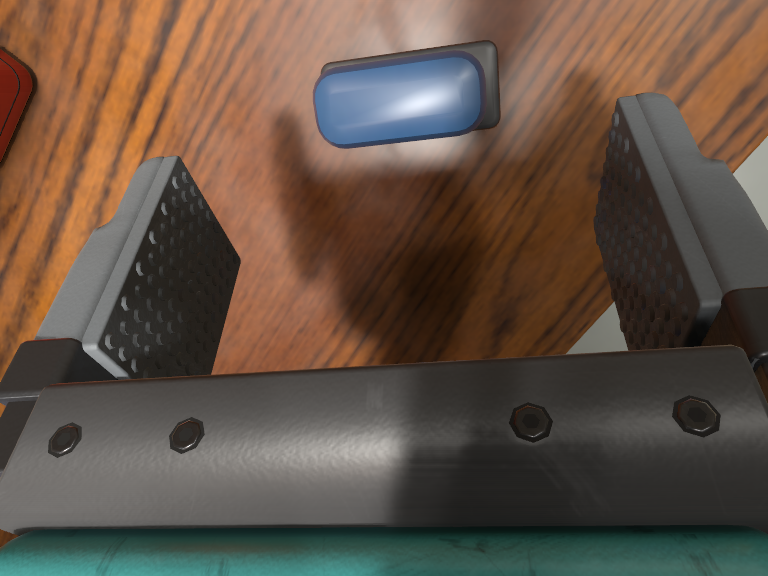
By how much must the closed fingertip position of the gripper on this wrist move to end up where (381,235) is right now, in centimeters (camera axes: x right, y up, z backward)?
(-0.4, -0.2, -9.2)

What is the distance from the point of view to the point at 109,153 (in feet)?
0.733

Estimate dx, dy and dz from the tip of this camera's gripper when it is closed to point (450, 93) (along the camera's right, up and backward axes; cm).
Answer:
(1.4, 2.8, -1.0)

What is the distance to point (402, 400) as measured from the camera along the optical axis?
0.066 m

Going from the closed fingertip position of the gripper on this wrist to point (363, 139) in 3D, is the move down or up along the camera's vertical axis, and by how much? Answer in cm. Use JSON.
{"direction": "up", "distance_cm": 1.8}

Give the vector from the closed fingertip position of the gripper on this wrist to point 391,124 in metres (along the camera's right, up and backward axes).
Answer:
(-0.001, 0.021, -0.015)

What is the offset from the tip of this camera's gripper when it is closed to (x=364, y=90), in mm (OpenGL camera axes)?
(-8, 29, -12)

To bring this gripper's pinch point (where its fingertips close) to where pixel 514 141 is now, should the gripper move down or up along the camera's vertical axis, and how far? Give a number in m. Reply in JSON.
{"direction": "up", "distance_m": 0.032}

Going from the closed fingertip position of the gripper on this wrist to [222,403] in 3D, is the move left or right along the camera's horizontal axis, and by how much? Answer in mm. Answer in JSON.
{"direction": "left", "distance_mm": 25}

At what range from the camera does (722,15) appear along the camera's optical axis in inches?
6.96

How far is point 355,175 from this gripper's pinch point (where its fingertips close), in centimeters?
8.8

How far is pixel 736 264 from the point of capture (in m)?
0.077

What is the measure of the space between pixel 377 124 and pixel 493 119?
5.4 centimetres

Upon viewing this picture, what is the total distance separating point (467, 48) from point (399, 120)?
0.162 ft

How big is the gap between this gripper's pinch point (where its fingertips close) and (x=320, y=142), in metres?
0.092

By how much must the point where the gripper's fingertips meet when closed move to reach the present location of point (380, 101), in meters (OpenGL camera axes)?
(-0.004, 0.026, -0.013)

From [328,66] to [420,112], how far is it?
56 millimetres

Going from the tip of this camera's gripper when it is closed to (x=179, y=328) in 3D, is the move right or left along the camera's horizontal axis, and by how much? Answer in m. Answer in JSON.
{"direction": "left", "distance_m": 0.048}

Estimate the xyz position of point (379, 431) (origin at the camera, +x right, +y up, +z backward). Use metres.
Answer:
(-0.001, -0.017, -0.064)

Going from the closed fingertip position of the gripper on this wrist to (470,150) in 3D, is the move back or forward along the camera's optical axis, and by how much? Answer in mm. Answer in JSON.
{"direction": "forward", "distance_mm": 74}
